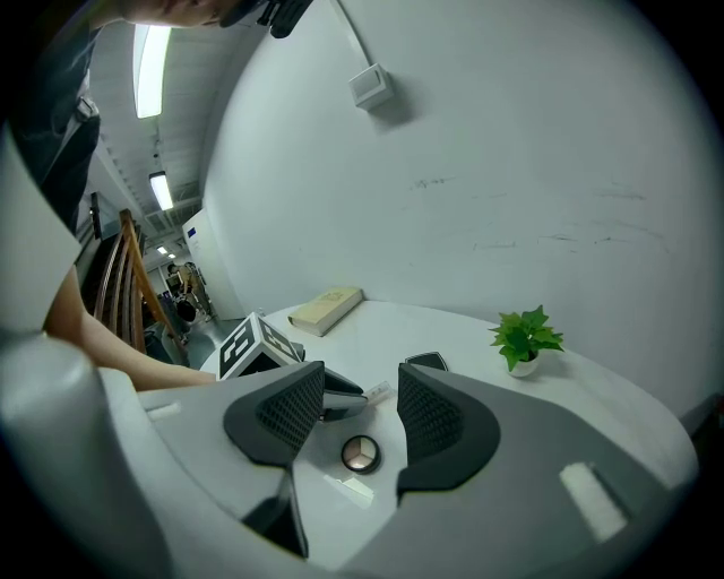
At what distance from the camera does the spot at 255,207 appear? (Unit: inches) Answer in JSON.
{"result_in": 34.2}
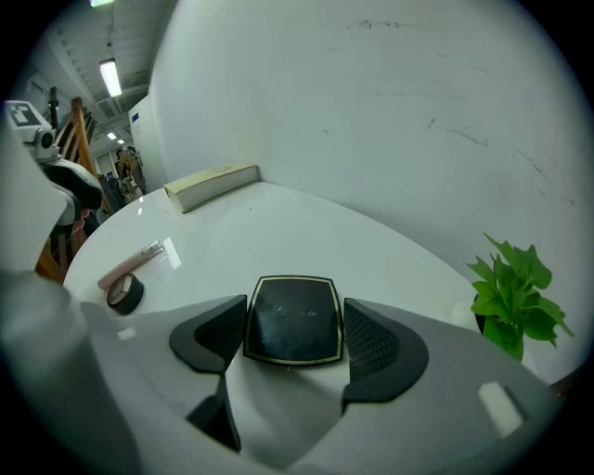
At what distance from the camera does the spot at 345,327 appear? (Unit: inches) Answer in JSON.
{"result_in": 3.4}
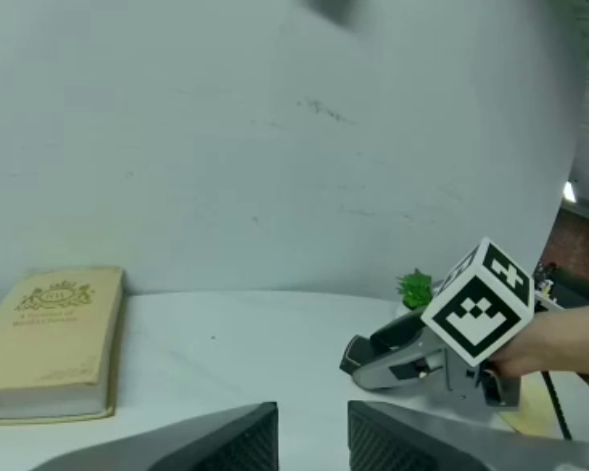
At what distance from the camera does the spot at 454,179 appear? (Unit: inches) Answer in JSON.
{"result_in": 22.1}
